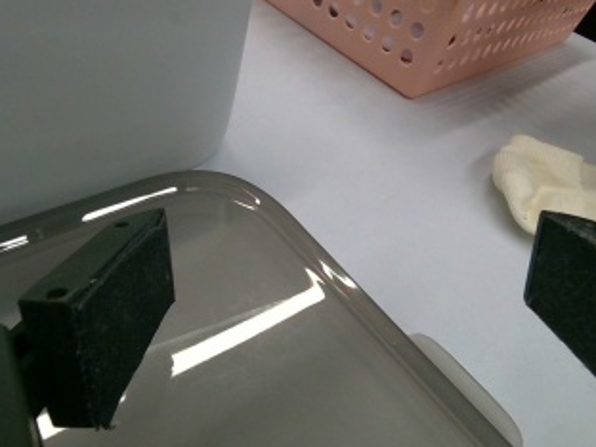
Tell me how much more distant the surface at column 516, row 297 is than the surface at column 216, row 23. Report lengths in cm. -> 3.7 cm
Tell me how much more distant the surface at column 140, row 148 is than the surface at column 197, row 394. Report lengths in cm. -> 2.8 cm
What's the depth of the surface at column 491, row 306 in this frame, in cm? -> 15.9 cm
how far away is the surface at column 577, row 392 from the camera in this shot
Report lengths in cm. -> 14.2 cm
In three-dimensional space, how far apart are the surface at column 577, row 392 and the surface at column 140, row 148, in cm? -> 17.4 cm
